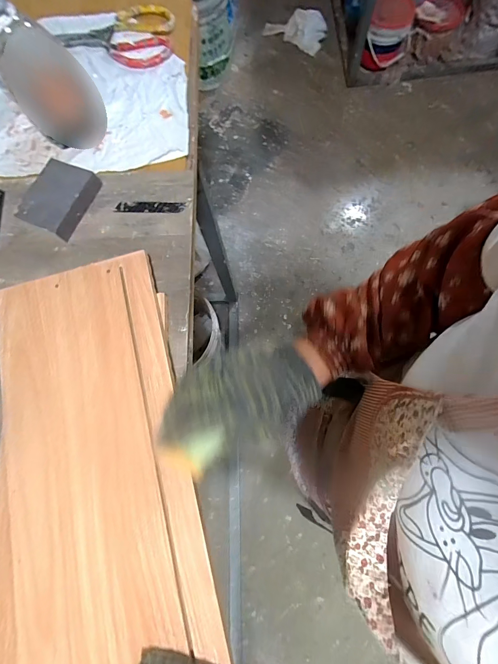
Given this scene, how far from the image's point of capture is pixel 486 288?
23.6cm

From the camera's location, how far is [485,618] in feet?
0.528

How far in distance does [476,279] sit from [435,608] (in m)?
0.220

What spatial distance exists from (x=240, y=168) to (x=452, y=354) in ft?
4.611

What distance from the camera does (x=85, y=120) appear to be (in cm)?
44.3

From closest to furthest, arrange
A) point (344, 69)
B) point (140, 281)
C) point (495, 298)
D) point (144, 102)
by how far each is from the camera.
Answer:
point (495, 298)
point (140, 281)
point (144, 102)
point (344, 69)

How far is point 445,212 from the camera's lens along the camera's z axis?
124.8 centimetres

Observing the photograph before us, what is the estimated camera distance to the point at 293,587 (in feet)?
3.440

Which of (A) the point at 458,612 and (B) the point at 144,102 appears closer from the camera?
(A) the point at 458,612

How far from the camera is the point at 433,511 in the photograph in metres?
0.192

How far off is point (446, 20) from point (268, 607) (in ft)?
7.844

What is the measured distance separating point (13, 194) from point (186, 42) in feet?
1.181

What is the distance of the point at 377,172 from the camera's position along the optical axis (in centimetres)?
136.0

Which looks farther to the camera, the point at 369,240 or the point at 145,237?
the point at 369,240

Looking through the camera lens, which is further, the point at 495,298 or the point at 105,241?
the point at 105,241

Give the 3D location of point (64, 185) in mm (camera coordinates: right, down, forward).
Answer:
(-242, -193, 408)

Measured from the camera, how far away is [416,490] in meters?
0.203

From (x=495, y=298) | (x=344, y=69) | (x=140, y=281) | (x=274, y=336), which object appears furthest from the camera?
(x=344, y=69)

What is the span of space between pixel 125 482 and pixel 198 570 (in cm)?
10.7

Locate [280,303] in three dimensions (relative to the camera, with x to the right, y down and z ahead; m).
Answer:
(0.127, -0.117, 1.256)

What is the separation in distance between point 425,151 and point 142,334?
1.566 metres

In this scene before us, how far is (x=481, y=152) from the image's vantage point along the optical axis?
134.3cm

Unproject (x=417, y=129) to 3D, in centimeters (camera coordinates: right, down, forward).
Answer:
(75.8, -90.8, 137.0)
